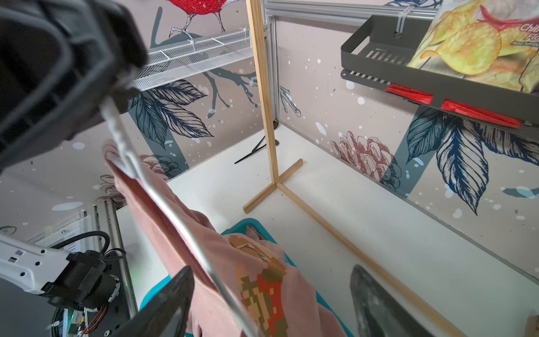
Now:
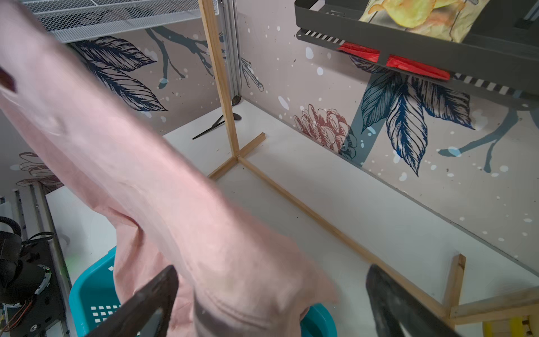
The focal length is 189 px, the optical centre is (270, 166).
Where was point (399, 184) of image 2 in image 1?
[452, 221]
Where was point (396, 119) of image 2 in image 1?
[448, 152]
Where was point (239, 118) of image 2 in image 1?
[277, 143]
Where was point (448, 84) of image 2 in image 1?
[518, 131]
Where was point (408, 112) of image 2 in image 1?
[463, 146]
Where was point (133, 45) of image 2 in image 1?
[190, 83]
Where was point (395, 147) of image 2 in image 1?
[447, 181]
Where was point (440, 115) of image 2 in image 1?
[505, 152]
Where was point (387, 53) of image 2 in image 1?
[442, 97]
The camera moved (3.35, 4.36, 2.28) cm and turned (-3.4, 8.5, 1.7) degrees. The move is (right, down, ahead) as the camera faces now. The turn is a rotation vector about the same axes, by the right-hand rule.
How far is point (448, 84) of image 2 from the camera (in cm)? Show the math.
Same point in image 1: (518, 131)
Lens distortion: small, but non-square pixels can throw off triangulation
Depth by eye ≈ 28.4 cm
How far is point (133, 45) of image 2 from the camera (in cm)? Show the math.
Same point in image 1: (190, 83)
Lens distortion: small, but non-square pixels can throw off triangulation
Depth by eye ≈ 56.3 cm
